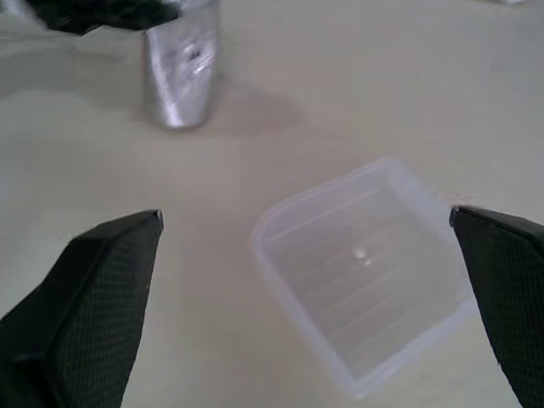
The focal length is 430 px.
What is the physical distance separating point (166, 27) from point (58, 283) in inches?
10.51

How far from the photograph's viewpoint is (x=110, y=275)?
72 mm

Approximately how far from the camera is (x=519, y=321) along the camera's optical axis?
7.4cm

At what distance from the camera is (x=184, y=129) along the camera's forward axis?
0.344m

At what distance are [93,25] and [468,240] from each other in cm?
29.7

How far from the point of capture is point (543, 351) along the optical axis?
0.223ft

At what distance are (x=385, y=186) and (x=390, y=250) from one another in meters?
0.056

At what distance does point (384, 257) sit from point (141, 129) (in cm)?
21.2

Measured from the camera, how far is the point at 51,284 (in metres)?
0.065

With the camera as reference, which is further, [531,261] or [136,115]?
[136,115]

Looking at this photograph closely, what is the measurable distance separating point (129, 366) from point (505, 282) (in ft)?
0.237

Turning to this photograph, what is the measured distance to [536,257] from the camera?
0.069 meters

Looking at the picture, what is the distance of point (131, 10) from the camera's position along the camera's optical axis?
0.279 metres

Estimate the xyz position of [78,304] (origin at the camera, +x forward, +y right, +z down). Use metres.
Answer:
(0.062, -0.028, 0.015)

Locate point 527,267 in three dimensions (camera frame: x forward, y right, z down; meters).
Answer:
(0.072, 0.044, 0.011)

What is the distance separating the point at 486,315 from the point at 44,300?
0.081 m

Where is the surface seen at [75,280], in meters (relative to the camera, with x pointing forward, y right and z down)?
(0.066, -0.030, 0.012)

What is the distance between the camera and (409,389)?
217 mm

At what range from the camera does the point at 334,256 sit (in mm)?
273
